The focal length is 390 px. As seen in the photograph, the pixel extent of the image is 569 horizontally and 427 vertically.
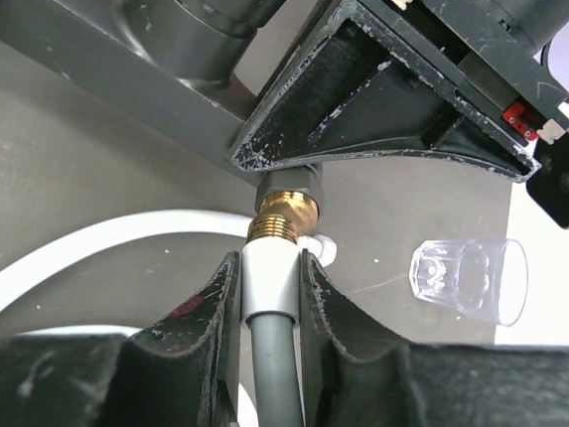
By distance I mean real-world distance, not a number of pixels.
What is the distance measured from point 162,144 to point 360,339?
0.198 m

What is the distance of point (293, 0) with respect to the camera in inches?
12.03

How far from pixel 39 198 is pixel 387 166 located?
0.300 meters

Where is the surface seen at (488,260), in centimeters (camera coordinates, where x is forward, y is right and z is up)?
(35.8, 18.8, -4.4)

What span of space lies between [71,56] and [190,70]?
0.147ft

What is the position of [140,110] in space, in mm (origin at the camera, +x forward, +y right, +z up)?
(164, -61, 44)

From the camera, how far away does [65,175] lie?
0.206 metres

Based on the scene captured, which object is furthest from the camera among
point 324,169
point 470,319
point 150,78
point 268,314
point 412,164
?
point 470,319

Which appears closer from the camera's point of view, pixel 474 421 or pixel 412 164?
pixel 474 421

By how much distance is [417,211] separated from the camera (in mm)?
423

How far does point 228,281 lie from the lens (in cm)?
12.3

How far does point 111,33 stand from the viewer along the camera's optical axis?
14.0cm

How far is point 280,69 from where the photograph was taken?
0.608ft

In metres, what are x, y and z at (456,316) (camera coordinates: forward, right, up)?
(0.482, 0.213, -0.128)

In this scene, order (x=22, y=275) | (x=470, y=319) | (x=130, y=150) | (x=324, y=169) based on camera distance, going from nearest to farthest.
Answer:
(x=22, y=275), (x=130, y=150), (x=324, y=169), (x=470, y=319)

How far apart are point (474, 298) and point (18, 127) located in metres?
0.376

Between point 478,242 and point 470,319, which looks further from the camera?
point 470,319

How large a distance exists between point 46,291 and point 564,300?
2.018ft

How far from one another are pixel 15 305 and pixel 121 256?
5.6 cm

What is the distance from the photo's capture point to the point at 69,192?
0.679 feet

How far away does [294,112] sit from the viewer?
153mm

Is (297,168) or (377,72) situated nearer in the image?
(377,72)

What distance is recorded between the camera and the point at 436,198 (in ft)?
1.470
